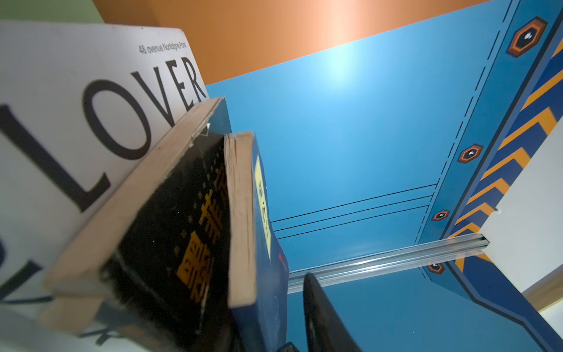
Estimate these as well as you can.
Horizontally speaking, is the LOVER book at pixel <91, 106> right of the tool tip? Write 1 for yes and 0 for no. 0
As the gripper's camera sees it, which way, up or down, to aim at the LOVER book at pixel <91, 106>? Up
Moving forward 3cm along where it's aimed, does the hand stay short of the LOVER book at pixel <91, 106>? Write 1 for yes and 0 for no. 0
